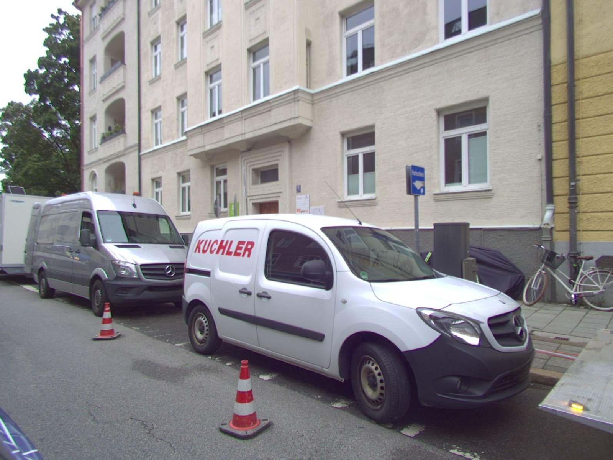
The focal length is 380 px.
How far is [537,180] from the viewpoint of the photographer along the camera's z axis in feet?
26.0

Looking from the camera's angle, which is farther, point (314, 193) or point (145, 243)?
point (314, 193)

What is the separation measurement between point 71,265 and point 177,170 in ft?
34.8

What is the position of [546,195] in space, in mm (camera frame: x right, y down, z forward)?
(4868, -675, 7797)

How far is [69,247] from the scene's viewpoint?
8.45 meters

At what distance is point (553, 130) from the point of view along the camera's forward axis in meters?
7.69

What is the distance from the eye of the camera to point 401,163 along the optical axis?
10040 millimetres

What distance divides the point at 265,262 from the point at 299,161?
29.0 ft

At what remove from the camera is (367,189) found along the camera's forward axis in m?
11.1

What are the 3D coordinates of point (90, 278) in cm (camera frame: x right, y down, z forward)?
(-426, 93, 751)

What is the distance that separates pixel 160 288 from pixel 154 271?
13.5 inches

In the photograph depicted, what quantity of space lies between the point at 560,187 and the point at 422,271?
16.3 ft

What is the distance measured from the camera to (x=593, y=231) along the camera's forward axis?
7264 millimetres

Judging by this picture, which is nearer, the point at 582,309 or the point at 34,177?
the point at 582,309

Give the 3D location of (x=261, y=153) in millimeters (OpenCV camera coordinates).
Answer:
(-1659, -2702, 13848)

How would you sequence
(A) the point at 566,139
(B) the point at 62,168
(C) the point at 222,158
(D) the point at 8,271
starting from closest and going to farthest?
1. (A) the point at 566,139
2. (D) the point at 8,271
3. (C) the point at 222,158
4. (B) the point at 62,168

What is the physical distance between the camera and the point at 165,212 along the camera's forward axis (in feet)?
30.0

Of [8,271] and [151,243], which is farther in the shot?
[8,271]

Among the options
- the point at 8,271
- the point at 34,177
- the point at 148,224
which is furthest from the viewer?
the point at 34,177

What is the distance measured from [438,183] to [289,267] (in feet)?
20.8

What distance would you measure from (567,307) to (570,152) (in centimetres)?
289

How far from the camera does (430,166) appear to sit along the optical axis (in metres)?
9.49

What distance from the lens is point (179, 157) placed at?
1810 cm
